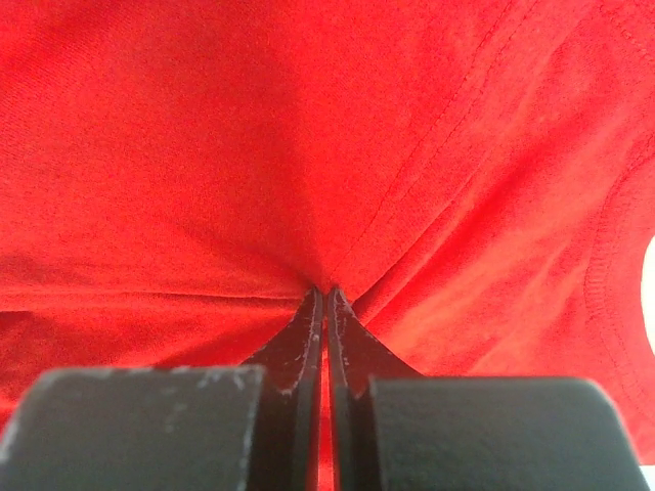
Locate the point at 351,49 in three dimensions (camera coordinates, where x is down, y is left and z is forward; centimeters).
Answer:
(-5.3, -0.6, 10.4)

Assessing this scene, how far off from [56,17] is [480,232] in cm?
13.2

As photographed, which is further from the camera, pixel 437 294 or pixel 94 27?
pixel 437 294

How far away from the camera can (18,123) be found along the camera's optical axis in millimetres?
101

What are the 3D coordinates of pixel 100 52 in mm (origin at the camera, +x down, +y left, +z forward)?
(-48, 55, 96)

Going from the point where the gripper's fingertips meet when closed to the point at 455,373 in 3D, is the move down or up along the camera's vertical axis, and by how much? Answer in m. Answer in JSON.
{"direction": "down", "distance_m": 0.034}

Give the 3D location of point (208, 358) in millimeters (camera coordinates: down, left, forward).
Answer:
(41, 45, 150)

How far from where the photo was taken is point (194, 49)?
0.322ft

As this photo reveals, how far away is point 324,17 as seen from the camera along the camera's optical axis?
9.8 cm

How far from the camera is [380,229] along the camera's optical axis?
0.13 m

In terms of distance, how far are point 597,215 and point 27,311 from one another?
0.661ft

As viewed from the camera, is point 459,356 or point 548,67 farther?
point 459,356

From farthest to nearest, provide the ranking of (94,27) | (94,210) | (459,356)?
(459,356)
(94,210)
(94,27)

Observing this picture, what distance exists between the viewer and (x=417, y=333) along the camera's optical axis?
15.5 cm

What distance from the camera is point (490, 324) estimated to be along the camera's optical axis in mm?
157

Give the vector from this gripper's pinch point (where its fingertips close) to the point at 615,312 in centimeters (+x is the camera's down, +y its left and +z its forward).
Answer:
(0.8, -12.0, 1.4)

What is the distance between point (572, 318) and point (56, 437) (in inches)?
7.18

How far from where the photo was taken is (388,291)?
14.3 centimetres

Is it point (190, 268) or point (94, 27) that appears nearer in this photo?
point (94, 27)

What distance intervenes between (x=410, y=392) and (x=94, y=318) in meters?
0.14

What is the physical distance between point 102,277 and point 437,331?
0.395 feet

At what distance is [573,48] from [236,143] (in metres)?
0.10

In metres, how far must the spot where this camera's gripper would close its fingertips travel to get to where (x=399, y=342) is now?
0.04

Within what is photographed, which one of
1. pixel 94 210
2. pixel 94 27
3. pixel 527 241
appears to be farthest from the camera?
pixel 527 241

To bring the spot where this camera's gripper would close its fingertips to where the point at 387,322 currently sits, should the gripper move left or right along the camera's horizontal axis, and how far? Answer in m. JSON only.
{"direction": "right", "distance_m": 0.023}

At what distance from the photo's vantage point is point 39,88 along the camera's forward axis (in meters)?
0.10

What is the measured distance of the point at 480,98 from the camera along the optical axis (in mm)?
116
